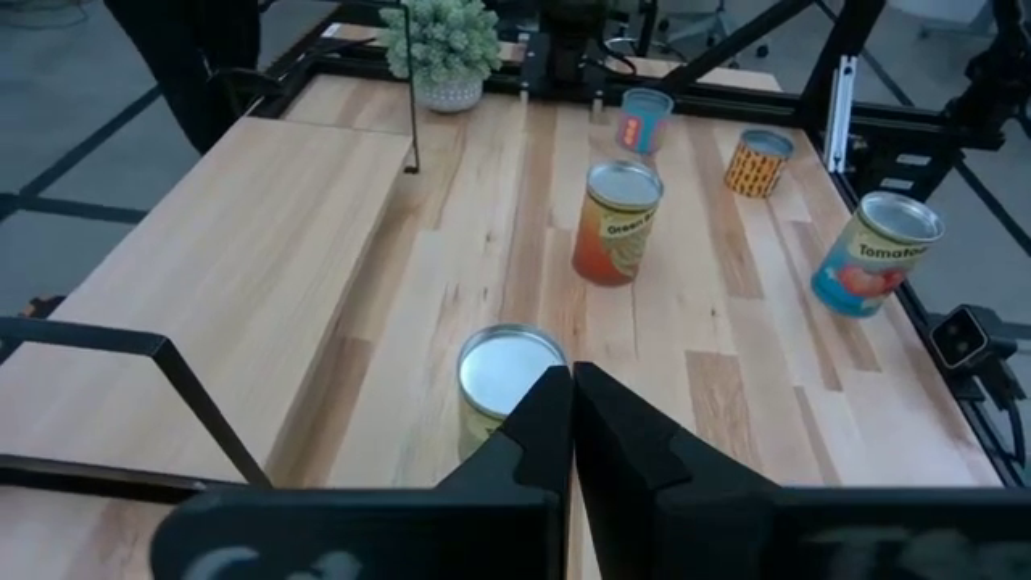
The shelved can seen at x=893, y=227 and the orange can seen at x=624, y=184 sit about 0.235 m from each other.
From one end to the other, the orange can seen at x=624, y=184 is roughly 0.113 m.
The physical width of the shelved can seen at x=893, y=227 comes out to 0.067 m.
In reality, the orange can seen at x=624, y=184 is 0.062 m wide.
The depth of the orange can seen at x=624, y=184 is 0.451 m.
